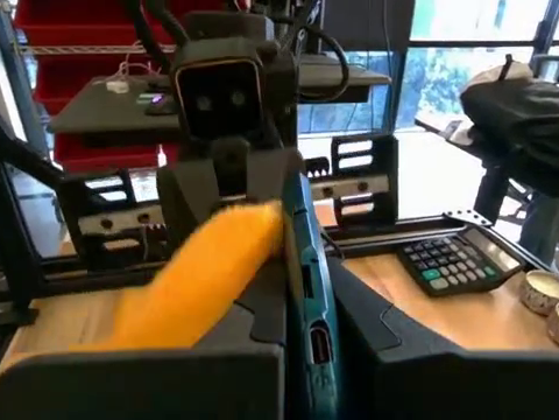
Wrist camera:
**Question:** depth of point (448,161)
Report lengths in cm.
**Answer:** around 328 centimetres

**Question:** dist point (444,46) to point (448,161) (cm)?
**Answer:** around 122 centimetres

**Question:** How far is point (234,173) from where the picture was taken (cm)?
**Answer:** around 20 centimetres

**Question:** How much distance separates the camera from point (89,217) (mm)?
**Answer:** around 197 millimetres

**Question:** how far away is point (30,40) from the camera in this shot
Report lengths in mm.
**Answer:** around 1973 millimetres

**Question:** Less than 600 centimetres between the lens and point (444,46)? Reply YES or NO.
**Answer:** YES

